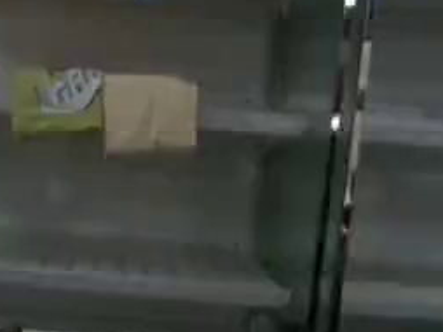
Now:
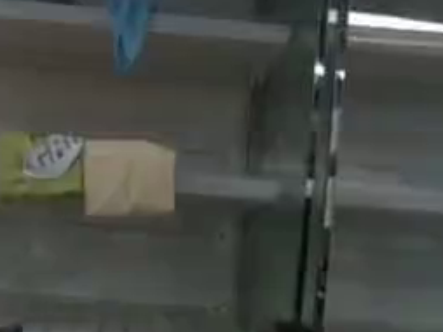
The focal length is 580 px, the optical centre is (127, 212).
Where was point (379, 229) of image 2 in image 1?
[404, 166]
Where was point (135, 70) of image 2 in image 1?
[155, 0]
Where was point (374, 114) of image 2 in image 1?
[404, 45]
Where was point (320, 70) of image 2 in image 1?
[350, 1]
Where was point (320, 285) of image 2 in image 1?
[343, 223]
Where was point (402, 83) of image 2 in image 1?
[435, 11]
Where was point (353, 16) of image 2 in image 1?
out of view
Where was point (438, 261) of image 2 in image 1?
out of view
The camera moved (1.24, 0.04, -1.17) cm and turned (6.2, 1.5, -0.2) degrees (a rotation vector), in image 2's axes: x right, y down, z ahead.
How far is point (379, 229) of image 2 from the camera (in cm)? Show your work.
Same point in image 1: (404, 166)
Lens distortion: small
Without the rotation = (404, 166) rotated by (-6.2, -1.5, 0.2) degrees = (385, 230)
Parallax in x = 385 − 379 = 6 px, too small to triangulate
Depth ≈ 153.6 cm
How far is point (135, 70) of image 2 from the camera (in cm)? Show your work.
Same point in image 1: (155, 0)
Lens distortion: small
Without the rotation = (155, 0) rotated by (-6.2, -1.5, 0.2) degrees = (140, 69)
Parallax in x = 140 − 135 = 5 px, too small to triangulate
Depth ≈ 158.1 cm
